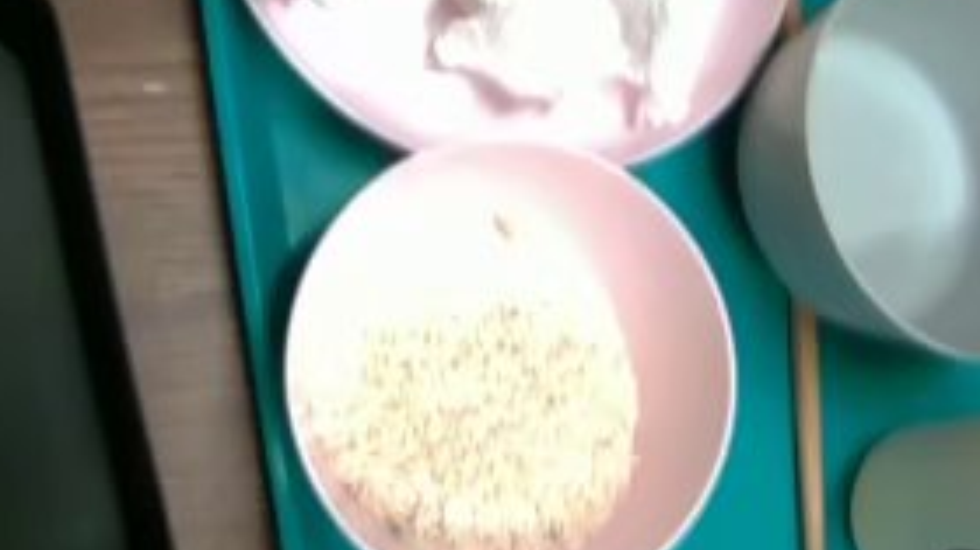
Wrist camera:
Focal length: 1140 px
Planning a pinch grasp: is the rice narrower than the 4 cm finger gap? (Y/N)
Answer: N
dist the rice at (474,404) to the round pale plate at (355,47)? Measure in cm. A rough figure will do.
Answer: 11 cm
